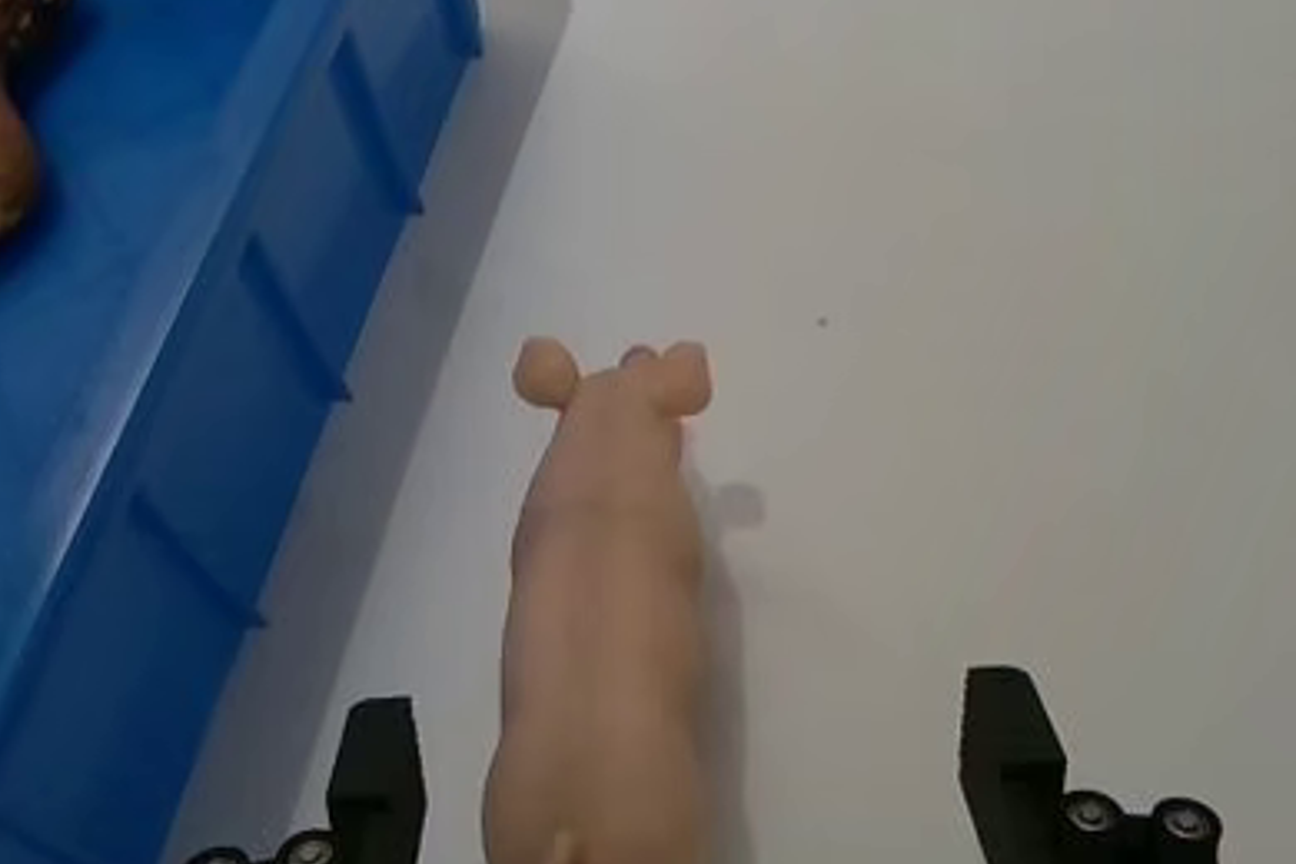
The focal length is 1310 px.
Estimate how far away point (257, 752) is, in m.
0.219
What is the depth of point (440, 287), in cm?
26.8
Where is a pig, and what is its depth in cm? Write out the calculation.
Location: (596, 815)
Endpoints: (507, 650), (703, 655)
Size in the image = √((703 - 507)² + (655 - 650)²) = 196 px
Actual size ≈ 2.6 cm
Depth = focal length × actual size / size in the image = 1310 × 2.6 / 196 = 17.4 cm
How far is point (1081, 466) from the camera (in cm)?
23.6
